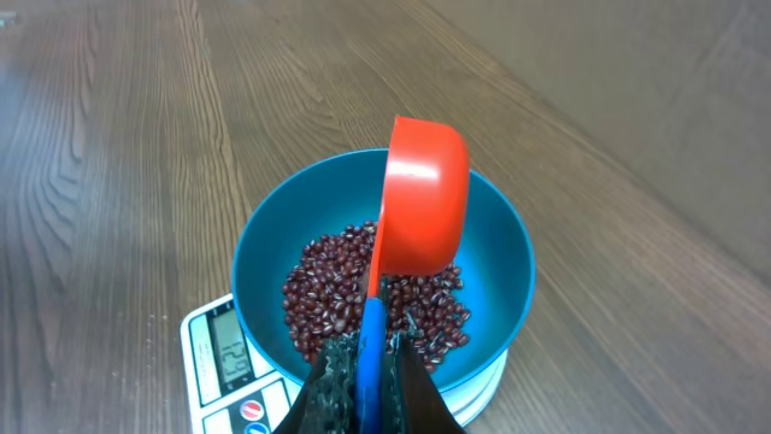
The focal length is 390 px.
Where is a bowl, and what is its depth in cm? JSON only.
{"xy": [325, 199], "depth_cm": 28.3}
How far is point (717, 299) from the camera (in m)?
0.304
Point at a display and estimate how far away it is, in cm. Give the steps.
Position in the image: (231, 345)
Edges: (221, 314), (237, 378)
Size in pixels = √((237 − 221)² + (378 − 314)²) = 66 px
Actual size ≈ 4.9 cm
Depth = focal length × actual size / size in pixels = 390 × 4.9 / 66 = 29.0 cm
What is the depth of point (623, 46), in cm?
37.2
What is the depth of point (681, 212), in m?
0.362
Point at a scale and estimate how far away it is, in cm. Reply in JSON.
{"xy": [242, 396], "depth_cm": 25.2}
